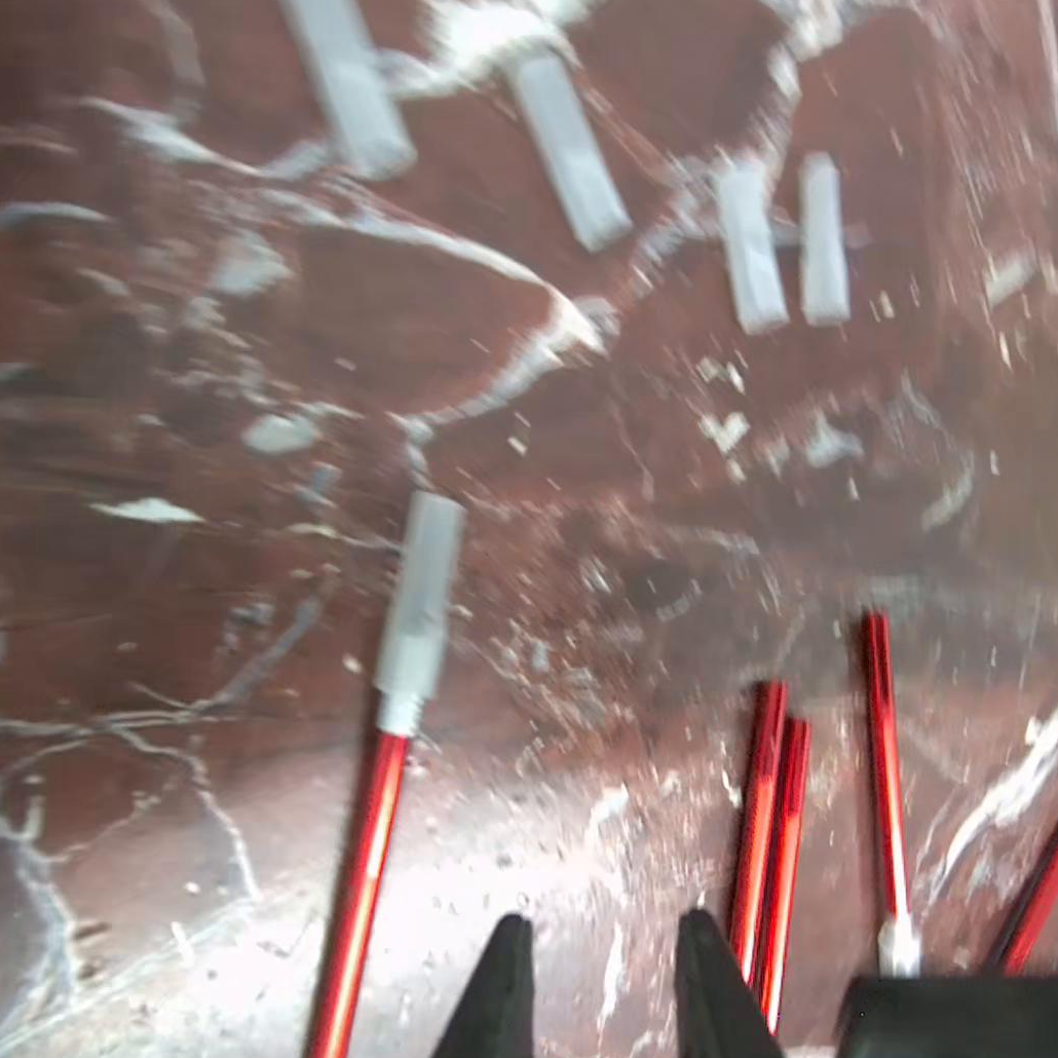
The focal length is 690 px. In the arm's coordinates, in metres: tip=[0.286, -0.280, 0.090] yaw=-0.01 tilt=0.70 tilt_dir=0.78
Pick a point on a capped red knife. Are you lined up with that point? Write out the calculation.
Capped red knife: at (367, 873)
Where the gripper would land, going straight down: (438, 786)
Error right in the picture ≈ -0.016 m
Error up in the picture ≈ -0.015 m
Picture right, in the arm's axes = (cos(yaw), sin(yaw)) = (cos(-0.01), sin(-0.01)) = (1.000, -0.010)
Picture up, in the arm's axes = (-sin(yaw), cos(yaw)) = (0.010, 1.000)
Move = error right × picture right + error up × picture up = -0.016 × (1.000, -0.010) + (-0.015) × (0.010, 1.000) = (-0.016, -0.015) m
Goal = tip + move = (0.286, -0.280) + (-0.016, -0.015) = (0.270, -0.295) m
Length of the move = √((-0.016)² + (-0.015)²) = 0.022 m
Lined up (within 0.02 m)? 0.022 ≥ 0.02, so no
